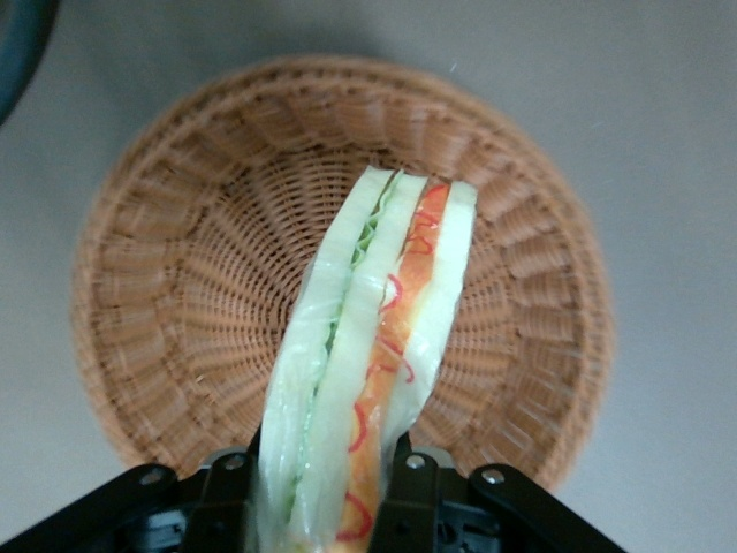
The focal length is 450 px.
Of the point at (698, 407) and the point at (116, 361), the point at (116, 361) is higher.
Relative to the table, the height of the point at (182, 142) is 0.050 m.
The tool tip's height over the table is 0.133 m.
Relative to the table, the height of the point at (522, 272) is 0.026 m.
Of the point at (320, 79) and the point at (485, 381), the point at (320, 79) is higher.
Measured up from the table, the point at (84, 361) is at 0.055 m.
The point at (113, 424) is 0.055 m above the table.
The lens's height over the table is 0.281 m.
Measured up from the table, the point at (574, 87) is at 0.000 m.
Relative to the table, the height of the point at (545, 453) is 0.055 m.
